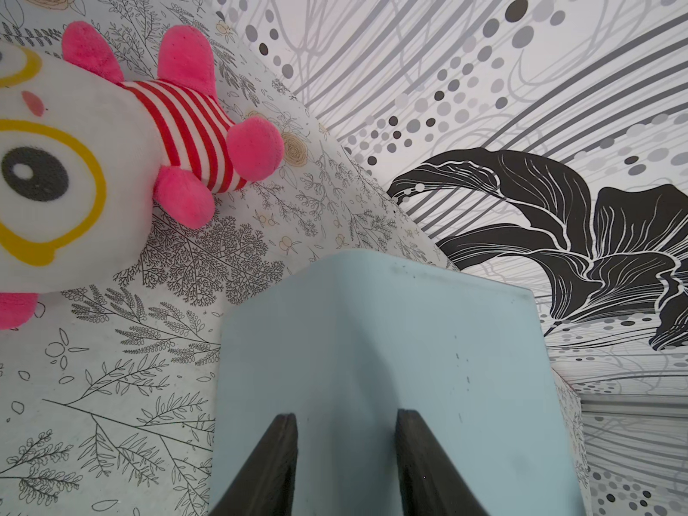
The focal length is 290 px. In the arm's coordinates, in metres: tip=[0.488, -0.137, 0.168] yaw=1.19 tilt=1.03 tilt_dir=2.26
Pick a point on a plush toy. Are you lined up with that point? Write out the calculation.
Plush toy: at (14, 156)
Going straight down, the gripper lands at: (335, 423)
Gap right in the picture ~ -0.114 m
Gap up in the picture ~ 0.096 m
Picture right, in the arm's axes = (cos(yaw), sin(yaw)) = (cos(1.19), sin(1.19)) = (0.372, 0.928)
Picture up, in the arm's axes = (-sin(yaw), cos(yaw)) = (-0.928, 0.372)
Move = gap right * picture right + gap up * picture up = -0.114 * (0.372, 0.928) + 0.096 * (-0.928, 0.372) = (-0.131, -0.070) m
Goal = tip + move = (0.488, -0.137) + (-0.131, -0.070) = (0.357, -0.207) m
Distance to move = sqrt((-0.131)**2 + (-0.070)**2) = 0.149 m
Lined up (within 0.02 m)? 0.149 >= 0.02, so no
